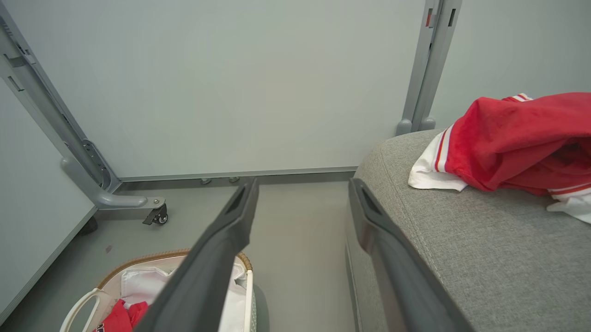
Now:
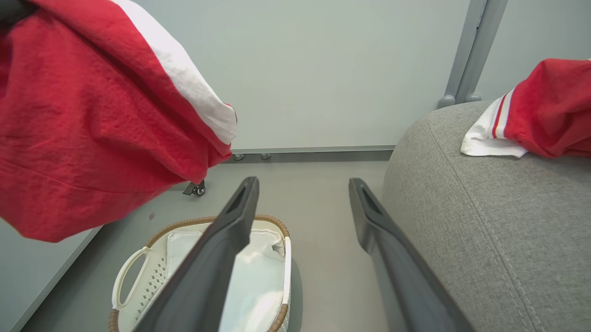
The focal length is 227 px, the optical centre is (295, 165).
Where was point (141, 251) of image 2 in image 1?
[91, 294]
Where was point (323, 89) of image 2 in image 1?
[287, 114]
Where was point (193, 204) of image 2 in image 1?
[154, 236]
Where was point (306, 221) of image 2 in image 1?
[274, 247]
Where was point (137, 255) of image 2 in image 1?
[87, 298]
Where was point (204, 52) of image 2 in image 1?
[164, 77]
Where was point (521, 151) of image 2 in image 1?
[462, 185]
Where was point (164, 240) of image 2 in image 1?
[117, 279]
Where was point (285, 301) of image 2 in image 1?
out of view
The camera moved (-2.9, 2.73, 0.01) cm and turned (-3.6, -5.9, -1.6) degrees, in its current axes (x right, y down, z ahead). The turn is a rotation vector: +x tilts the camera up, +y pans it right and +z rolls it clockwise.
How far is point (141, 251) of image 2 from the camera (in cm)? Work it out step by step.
Same point in image 1: (91, 294)
Lens distortion: too large to triangulate
Depth by eye ≈ 42.8 cm
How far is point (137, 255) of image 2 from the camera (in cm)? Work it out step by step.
Same point in image 1: (87, 298)
Lens distortion: too large to triangulate
Depth by eye ≈ 41.8 cm
